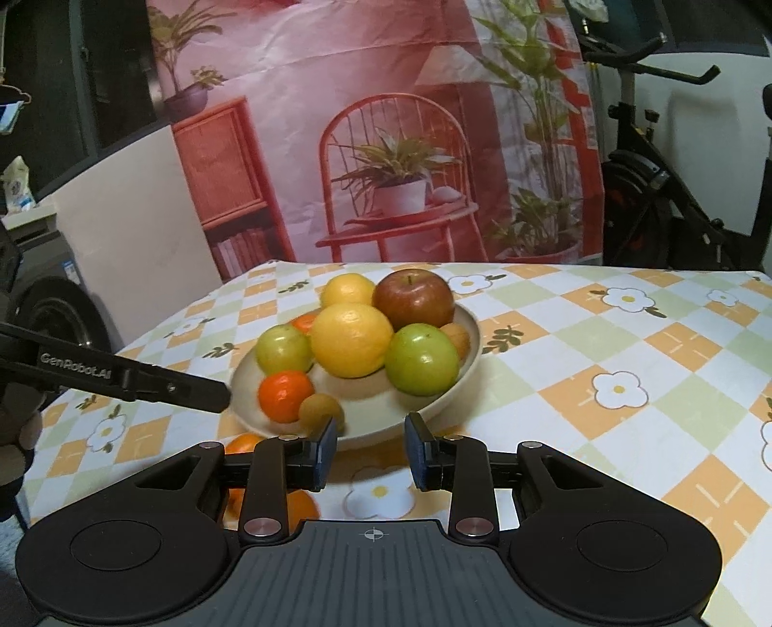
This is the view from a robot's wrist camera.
Q: Given the orange located at (282, 392), is the green apple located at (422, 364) left or right of it in the image?
A: right
Q: For grasp planning: is the width of the green apple less than 5 inches? Yes or no?
A: yes
